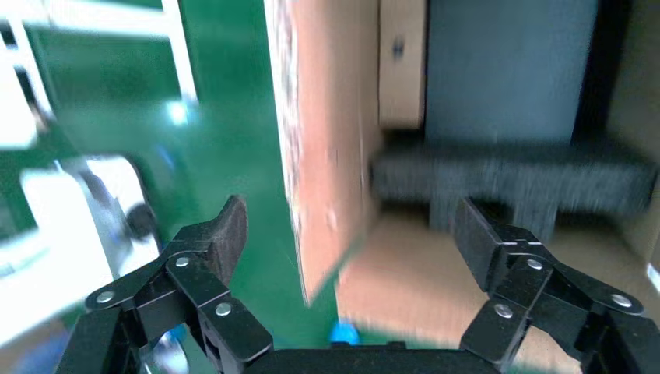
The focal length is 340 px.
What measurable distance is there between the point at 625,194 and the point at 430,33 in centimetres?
27.1

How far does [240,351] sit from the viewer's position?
0.075 m

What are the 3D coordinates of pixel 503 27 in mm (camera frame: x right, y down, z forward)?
(198, -188, 386)

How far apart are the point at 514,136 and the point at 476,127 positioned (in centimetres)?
4.8

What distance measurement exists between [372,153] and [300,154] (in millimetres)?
167

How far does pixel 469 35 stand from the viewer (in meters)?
0.402

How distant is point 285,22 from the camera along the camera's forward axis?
23.8cm

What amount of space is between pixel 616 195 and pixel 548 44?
0.595 ft

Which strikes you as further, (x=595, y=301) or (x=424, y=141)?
(x=424, y=141)

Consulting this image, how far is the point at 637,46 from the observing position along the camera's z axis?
0.348m

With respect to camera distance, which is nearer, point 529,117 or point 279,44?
point 279,44

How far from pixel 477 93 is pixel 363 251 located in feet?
0.806

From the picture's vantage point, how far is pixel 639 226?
13.60 inches

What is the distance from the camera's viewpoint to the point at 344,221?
38.0 cm

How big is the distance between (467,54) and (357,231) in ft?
0.840

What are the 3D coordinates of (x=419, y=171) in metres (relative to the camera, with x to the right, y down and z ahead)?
(0.105, -0.024, 0.400)

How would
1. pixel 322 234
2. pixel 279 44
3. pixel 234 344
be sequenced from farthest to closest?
pixel 322 234 > pixel 279 44 > pixel 234 344

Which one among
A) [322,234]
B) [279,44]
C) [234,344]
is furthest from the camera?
[322,234]

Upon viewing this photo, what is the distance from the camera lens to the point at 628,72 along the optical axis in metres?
0.363

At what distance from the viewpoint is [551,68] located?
15.33 inches

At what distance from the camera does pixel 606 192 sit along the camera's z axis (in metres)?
0.340

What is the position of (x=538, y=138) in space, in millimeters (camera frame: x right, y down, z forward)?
(261, -66, 422)

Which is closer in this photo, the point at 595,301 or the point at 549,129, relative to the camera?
the point at 595,301
